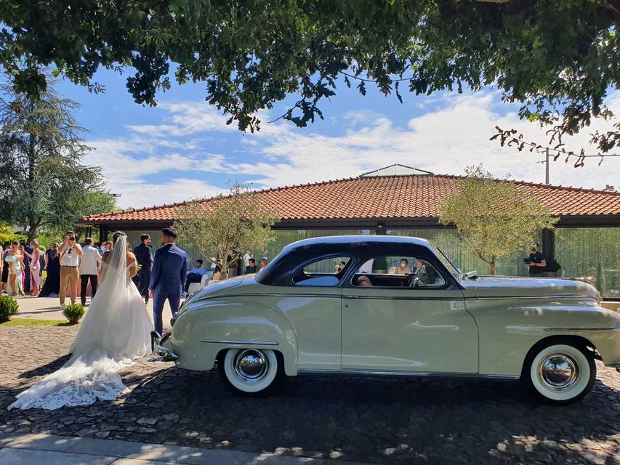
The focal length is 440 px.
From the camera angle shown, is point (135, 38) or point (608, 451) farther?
point (135, 38)

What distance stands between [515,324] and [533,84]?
124 inches

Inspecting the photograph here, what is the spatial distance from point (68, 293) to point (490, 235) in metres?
13.7

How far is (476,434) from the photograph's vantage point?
13.4ft

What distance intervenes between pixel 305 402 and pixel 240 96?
4275 millimetres

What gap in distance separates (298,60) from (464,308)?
4.07m

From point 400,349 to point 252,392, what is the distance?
1.73 meters

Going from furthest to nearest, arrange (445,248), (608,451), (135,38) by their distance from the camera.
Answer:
(445,248)
(135,38)
(608,451)

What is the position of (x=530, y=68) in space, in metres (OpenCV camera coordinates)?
(2.64, -1.97, 5.37)

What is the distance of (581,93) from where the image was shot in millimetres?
6204

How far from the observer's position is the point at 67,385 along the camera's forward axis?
5.01 metres

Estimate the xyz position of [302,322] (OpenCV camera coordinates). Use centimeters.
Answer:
(-8, 100, 490)

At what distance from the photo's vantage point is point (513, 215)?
11.9 meters

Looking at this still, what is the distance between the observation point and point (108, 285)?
6578 millimetres

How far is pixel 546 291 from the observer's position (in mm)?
5006

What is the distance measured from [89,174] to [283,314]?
35686 millimetres

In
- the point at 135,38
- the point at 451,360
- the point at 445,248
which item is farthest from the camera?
the point at 445,248

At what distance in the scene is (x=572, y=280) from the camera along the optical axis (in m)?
5.31

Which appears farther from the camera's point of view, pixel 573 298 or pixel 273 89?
pixel 273 89

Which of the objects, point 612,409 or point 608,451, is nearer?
point 608,451

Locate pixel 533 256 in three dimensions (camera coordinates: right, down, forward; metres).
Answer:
(6.74, 0.74, 13.47)

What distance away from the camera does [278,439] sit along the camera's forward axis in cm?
391

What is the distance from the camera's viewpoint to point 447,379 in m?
5.08
